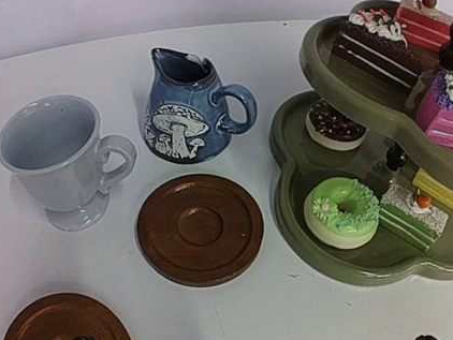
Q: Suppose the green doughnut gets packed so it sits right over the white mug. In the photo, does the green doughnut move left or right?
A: left
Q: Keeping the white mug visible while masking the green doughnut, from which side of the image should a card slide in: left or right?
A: right
